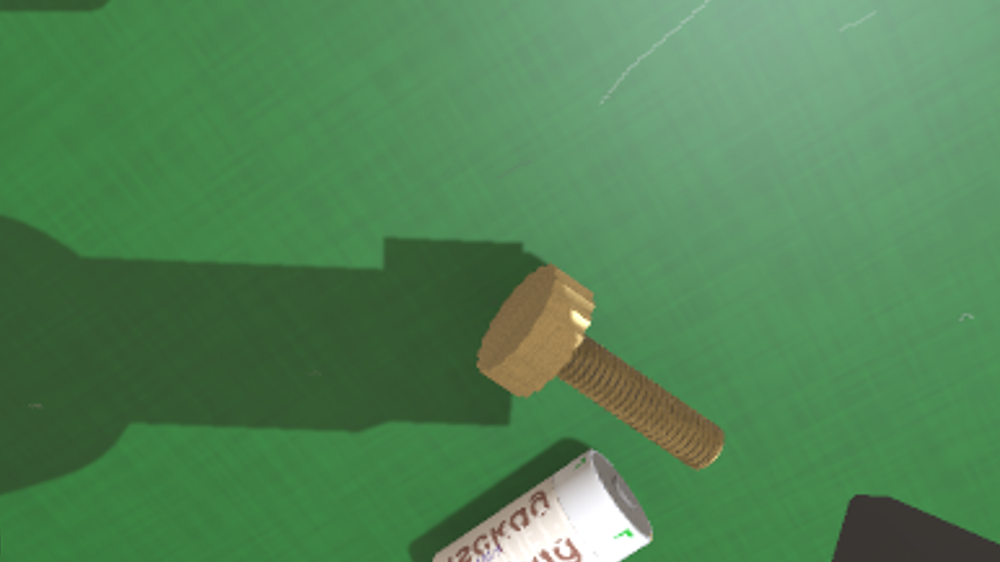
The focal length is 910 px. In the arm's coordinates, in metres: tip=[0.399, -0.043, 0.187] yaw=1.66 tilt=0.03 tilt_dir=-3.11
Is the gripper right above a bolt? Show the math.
Bolt: pixel (550, 335)
Spot straight below the gripper: (427, 255)
Error right in the picture ≈ 0.026 m
Error up in the picture ≈ -0.007 m
Picture right, in the arm's axes = (cos(yaw), sin(yaw)) = (cos(1.66), sin(1.66)) = (-0.089, 0.996)
Picture up, in the arm's axes = (-sin(yaw), cos(yaw)) = (-0.996, -0.089)
Move = error right × picture right + error up × picture up = 0.026 × (-0.089, 0.996) + (-0.007) × (-0.996, -0.089) = (0.005, 0.027) m
Target = tip + move = (0.399, -0.043) + (0.005, 0.027) = (0.404, -0.016) m
Length of the move = √(0.005² + 0.027²) = 0.027 m
Lined up (within 0.02 m)? 0.027 ≥ 0.02, so no
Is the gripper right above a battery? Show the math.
Battery: pixel (540, 547)
Spot straight below the gripper: (427, 255)
Error right in the picture ≈ 0.029 m
Error up in the picture ≈ -0.064 m
Picture right, in the arm's axes = (cos(yaw), sin(yaw)) = (cos(1.66), sin(1.66)) = (-0.089, 0.996)
Picture up, in the arm's axes = (-sin(yaw), cos(yaw)) = (-0.996, -0.089)
Move = error right × picture right + error up × picture up = 0.029 × (-0.089, 0.996) + (-0.064) × (-0.996, -0.089) = (0.061, 0.035) m
Target = tip + move = (0.399, -0.043) + (0.061, 0.035) = (0.460, -0.008) m
Length of the move = √(0.061² + 0.035²) = 0.070 m
Lined up (within 0.02 m)? 0.070 ≥ 0.02, so no
